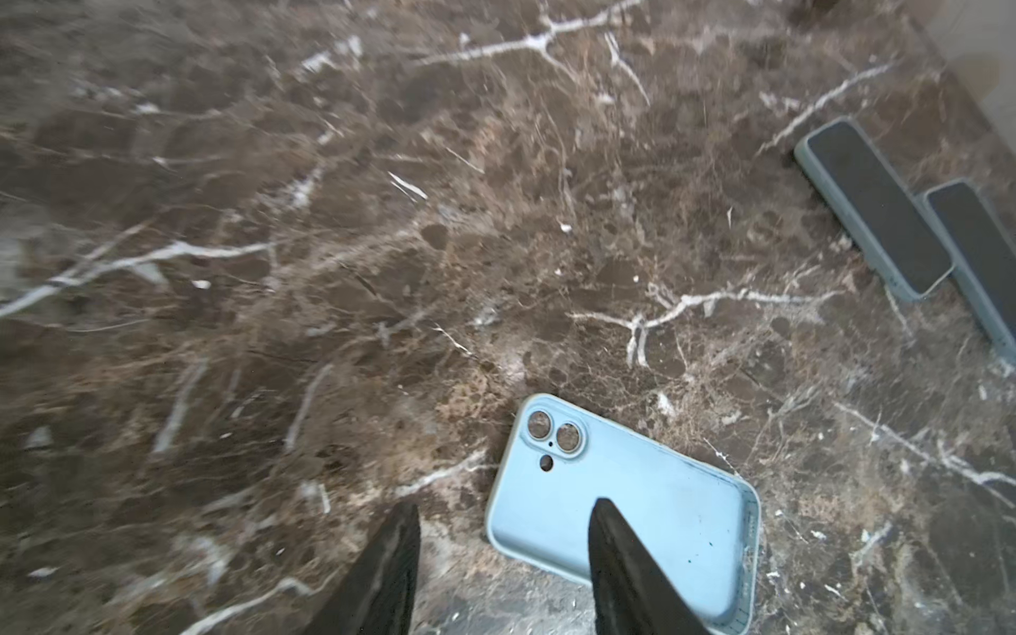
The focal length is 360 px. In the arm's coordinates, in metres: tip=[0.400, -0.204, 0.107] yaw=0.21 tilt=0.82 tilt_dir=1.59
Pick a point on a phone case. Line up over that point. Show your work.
Phone case: pixel (689, 508)
Spot straight below the gripper: (462, 489)
Offset right in the image ≈ 0.129 m
Offset up in the image ≈ -0.013 m
Image right, in the arm's axes = (cos(yaw), sin(yaw)) = (cos(0.21), sin(0.21)) = (0.978, 0.208)
Image up, in the arm's axes = (-sin(yaw), cos(yaw)) = (-0.208, 0.978)
Move = offset right × image right + offset up × image up = 0.129 × (0.978, 0.208) + (-0.013) × (-0.208, 0.978) = (0.129, 0.014) m
Goal = tip + move = (0.400, -0.204) + (0.129, 0.014) = (0.529, -0.190) m
Length of the move = √(0.129² + 0.014²) = 0.130 m
Lined up before the move (within 0.02 m)? 0.130 ≥ 0.02, so no
